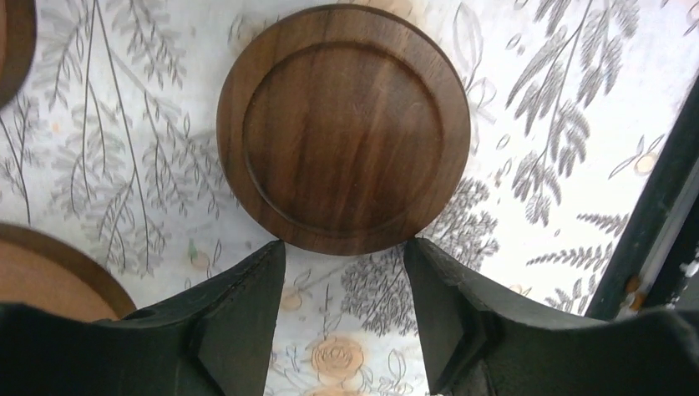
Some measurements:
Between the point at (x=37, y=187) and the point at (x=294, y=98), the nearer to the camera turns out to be the point at (x=294, y=98).
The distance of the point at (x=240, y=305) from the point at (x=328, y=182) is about six centimetres.
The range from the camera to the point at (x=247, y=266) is ten centimetres.
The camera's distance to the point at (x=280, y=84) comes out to twelve centimetres.
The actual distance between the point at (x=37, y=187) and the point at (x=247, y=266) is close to ten centimetres.
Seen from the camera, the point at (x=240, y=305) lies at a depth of nine centimetres.
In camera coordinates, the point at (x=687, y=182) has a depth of fourteen centimetres.
